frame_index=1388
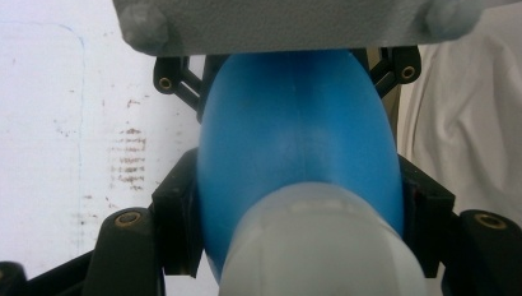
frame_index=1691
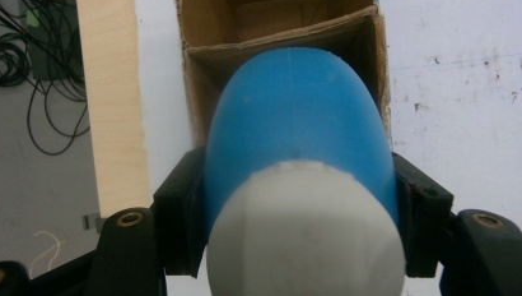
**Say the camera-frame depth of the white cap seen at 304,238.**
0.054 m

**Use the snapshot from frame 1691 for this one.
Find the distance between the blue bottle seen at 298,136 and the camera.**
0.071 m

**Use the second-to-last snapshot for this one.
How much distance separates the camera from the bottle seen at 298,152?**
0.067 m

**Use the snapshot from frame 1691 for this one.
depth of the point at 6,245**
1.195 m

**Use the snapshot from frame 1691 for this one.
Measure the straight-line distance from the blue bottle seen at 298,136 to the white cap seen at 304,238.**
0.027 m

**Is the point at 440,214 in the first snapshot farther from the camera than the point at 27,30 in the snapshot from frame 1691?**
No

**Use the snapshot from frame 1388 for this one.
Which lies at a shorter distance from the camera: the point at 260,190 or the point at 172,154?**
The point at 260,190

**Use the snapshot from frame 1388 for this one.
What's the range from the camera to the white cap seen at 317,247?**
0.051 m

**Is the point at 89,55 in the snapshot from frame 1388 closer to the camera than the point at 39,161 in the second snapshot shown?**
Yes

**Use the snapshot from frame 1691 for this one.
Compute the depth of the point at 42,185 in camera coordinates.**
1.145 m

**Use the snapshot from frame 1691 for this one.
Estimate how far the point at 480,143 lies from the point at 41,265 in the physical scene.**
1.551 m

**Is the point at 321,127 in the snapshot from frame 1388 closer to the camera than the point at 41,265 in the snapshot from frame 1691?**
Yes

